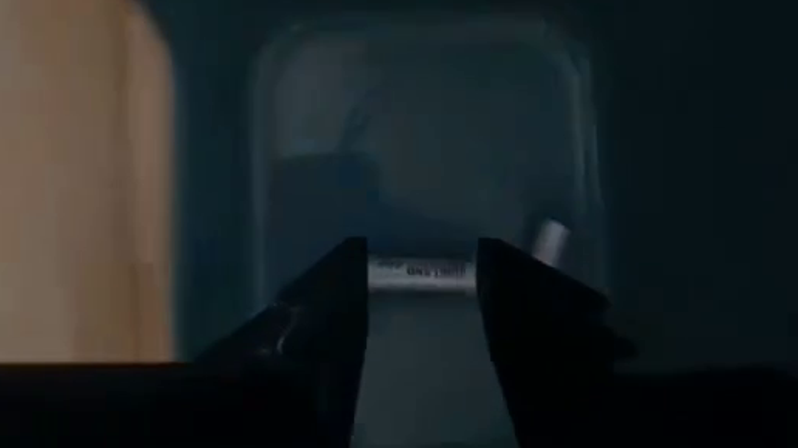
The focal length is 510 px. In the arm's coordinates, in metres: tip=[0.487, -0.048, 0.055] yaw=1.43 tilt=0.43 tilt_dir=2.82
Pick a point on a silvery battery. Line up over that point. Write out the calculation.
Silvery battery: pixel (416, 272)
Where the gripper would land: (390, 238)
Offset right in the image ≈ 0.009 m
Offset up in the image ≈ -0.011 m
Image right, in the arm's axes = (cos(yaw), sin(yaw)) = (cos(1.43), sin(1.43)) = (0.140, 0.990)
Image up, in the arm's axes = (-sin(yaw), cos(yaw)) = (-0.990, 0.140)
Move = offset right * image right + offset up * image up = 0.009 * (0.140, 0.990) + (-0.011) * (-0.990, 0.140) = (0.012, 0.007) m
Target = tip + move = (0.487, -0.048) + (0.012, 0.007) = (0.499, -0.041) m
Distance to move = sqrt(0.012^2 + 0.007^2) = 0.014 m
Lined up to begin with (within 0.02 m)? 0.014 < 0.02, so yes
